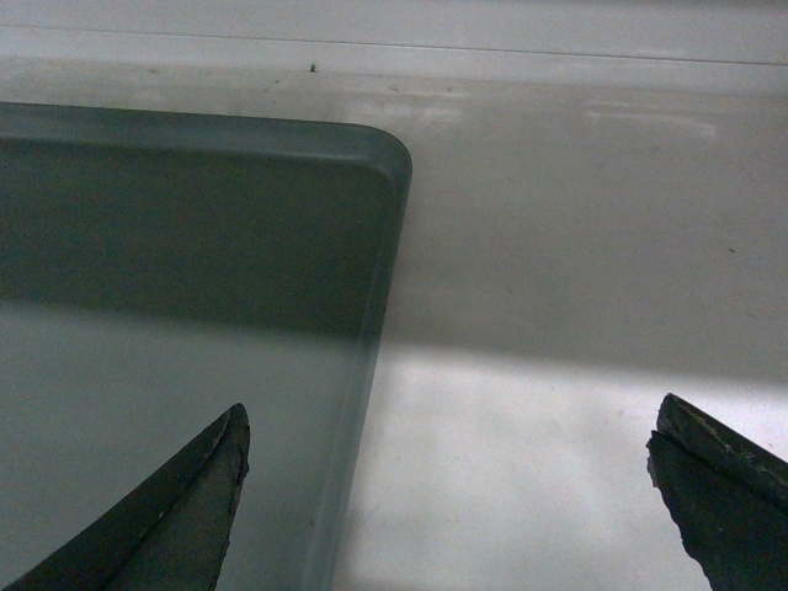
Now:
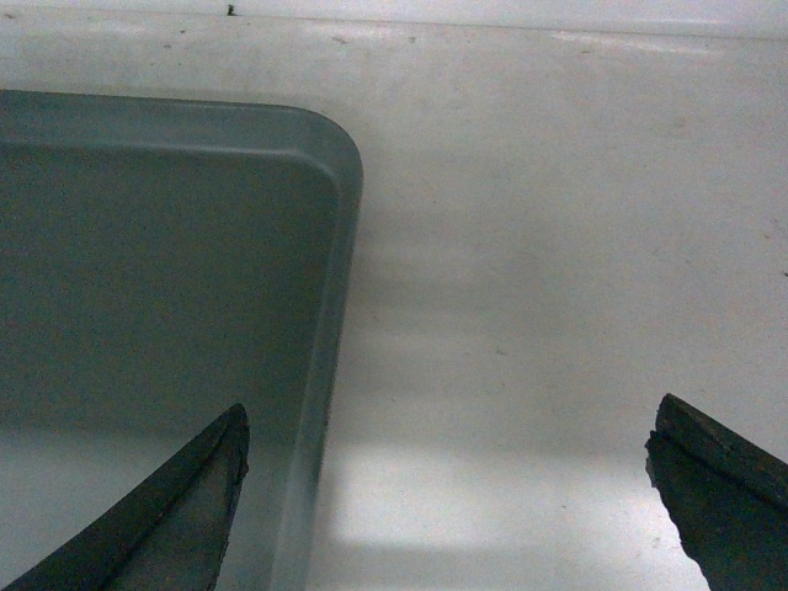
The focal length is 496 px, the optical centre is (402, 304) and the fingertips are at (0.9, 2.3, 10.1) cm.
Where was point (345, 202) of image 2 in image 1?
[398, 191]
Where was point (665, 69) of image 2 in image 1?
[643, 112]
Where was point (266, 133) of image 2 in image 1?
[341, 144]
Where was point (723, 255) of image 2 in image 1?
[685, 236]
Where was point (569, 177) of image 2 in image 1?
[567, 183]
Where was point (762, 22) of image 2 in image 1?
[722, 83]
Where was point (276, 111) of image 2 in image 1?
[348, 128]
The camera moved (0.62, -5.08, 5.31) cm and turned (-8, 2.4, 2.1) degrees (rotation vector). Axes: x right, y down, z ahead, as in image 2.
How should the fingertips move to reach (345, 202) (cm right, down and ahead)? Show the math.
Same point in image 1: (398, 191)
Lens distortion: small
With the camera's turn undone = (398, 191) rotated by (8, -2.4, -2.1) degrees = (371, 116)
Parallax in y = 116 − 202 = -86 px
Pixels from centre = 116 − 304 = -188 px
Depth = (focal length × move down − pixels from centre × move ahead) / parallax = (496 × (-5.08) − (-188) × 5.31) / (-86) = (-2519.68 − (-998.28)) / (-86) = -1521.4 / (-86) = 17.7 cm
Right of the camera = (x − centre x) × depth / focal length = (345 − 402) × 17.7 / 496 = -2.0 cm
Down from the camera = (y − centre y) × depth / focal length = (202 − 304) × 17.7 / 496 = -3.6 cm
Offset = (right, down, depth) − fingertips = (-2.0, -3.6, 17.7) − (0.9, 2.3, 10.1) = (-2.9, -5.9, 7.6) cm
Is that point where the fingertips would close? no
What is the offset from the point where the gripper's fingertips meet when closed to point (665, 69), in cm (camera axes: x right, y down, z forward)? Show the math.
Same point in image 1: (643, 112)
Lens distortion: small
With the camera's turn undone = (643, 112) rotated by (8, -2.4, -2.1) degrees = (624, 23)
Parallax in y = 23 − 69 = -46 px
Pixels from centre = 23 − 304 = -281 px
Depth = (focal length × move down − pixels from centre × move ahead) / parallax = (496 × (-5.08) − (-281) × 5.31) / (-46) = (-2519.68 − (-1492.11)) / (-46) = -1027.57 / (-46) = 22.3 cm
Right of the camera ≈ 11.9 cm
Down from the camera ≈ -10.8 cm
Offset = (right, down, depth) − fingertips = (11.9, -10.8, 22.3) − (0.9, 2.3, 10.1) = (11.0, -13.1, 12.2) cm
Is that point where the fingertips would close? no
